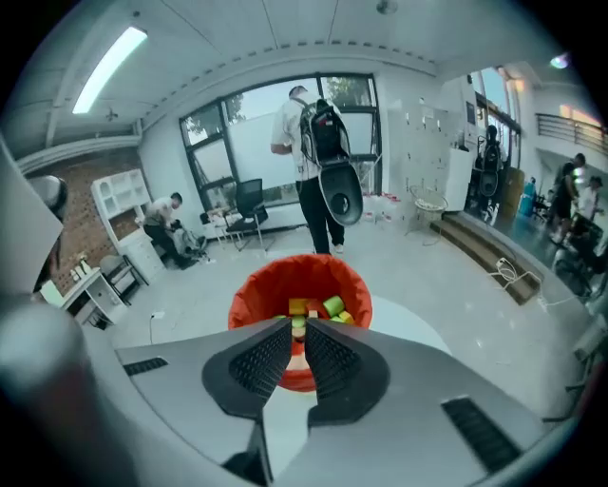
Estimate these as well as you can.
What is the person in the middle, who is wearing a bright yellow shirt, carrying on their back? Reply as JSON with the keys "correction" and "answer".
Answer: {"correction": "The person's shirt is white, not bright yellow.", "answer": "a black backpack"}
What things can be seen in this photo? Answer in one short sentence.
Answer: There is a gripper, a red-lined bin with colourful blocks, several people, a backpack, chairs, white shelves, a brick wall and large windows.
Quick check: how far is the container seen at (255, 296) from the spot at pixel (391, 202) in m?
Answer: 2.13
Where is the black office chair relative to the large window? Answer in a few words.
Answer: In front of the window
